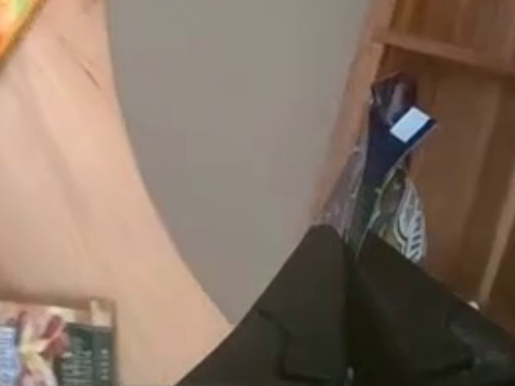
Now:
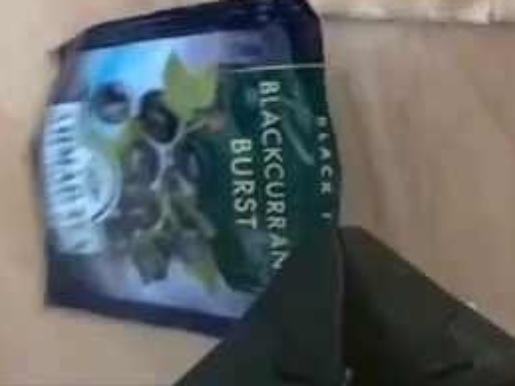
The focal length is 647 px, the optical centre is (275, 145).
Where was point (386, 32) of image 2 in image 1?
out of view
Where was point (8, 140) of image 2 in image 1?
out of view
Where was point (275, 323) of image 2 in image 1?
on the gripper
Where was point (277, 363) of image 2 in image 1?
on the gripper
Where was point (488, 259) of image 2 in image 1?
out of view
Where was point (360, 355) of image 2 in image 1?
on the gripper
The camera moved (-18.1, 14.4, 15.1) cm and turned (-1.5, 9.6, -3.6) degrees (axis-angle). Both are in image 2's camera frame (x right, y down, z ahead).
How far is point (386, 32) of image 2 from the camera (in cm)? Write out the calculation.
Match in image 1: out of view, so can't triangulate
Depth by eye ≈ 13.1 cm
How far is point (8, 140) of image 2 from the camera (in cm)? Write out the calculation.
Match in image 1: out of view, so can't triangulate
Depth by eye ≈ 15.2 cm
